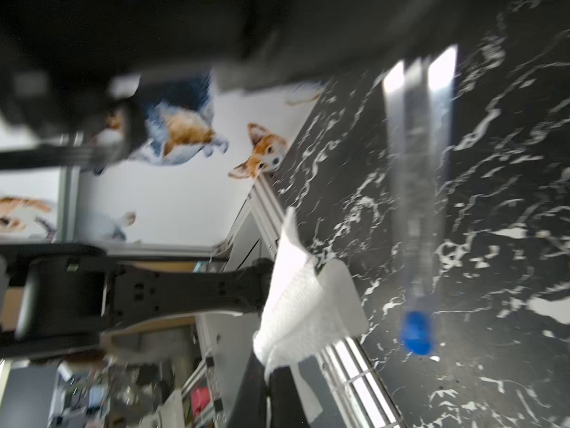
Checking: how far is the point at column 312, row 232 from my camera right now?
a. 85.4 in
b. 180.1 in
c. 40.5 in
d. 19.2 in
d
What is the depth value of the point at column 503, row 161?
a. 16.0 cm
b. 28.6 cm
b
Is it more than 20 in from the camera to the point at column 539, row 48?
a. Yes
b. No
b
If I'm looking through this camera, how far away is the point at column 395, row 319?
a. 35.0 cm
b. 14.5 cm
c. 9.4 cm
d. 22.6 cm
a
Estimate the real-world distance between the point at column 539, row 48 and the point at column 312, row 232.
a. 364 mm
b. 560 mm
a
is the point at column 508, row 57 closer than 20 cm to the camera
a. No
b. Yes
a
